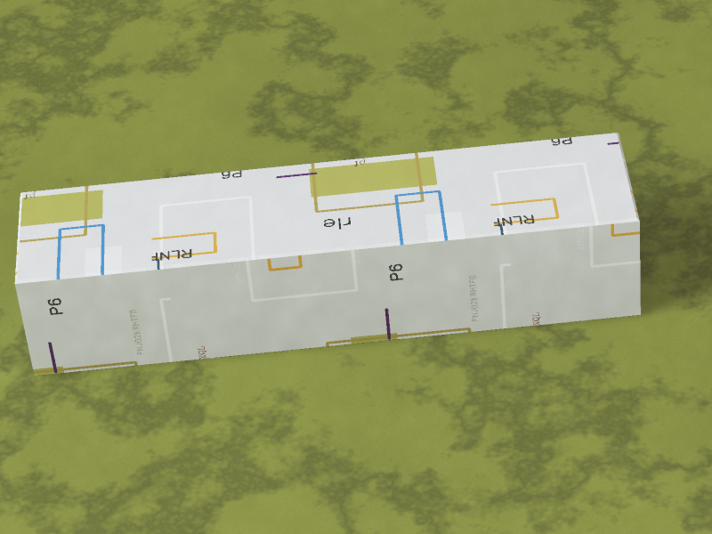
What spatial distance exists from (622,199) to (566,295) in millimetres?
35

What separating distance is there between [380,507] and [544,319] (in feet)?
0.302

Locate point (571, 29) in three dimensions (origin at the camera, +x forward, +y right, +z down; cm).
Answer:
(92.7, 7.8, -8.6)

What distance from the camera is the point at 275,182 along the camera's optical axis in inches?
31.78

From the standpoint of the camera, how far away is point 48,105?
91.6 centimetres

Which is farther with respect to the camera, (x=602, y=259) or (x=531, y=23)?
(x=531, y=23)

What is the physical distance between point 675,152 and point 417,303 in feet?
0.409

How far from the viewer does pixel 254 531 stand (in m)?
0.745

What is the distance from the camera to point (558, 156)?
0.806 meters

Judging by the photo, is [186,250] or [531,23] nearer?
[186,250]

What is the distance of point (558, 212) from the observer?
785 millimetres

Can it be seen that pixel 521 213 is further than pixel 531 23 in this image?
No

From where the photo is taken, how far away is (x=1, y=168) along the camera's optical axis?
2.919 ft

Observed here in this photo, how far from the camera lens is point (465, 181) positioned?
0.800m

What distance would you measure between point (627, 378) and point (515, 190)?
67 mm

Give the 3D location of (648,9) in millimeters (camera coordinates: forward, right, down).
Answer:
(933, 106, -94)

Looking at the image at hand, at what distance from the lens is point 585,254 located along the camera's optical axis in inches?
30.96

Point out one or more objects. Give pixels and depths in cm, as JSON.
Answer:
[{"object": "box", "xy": [327, 254], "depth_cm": 78.0}]
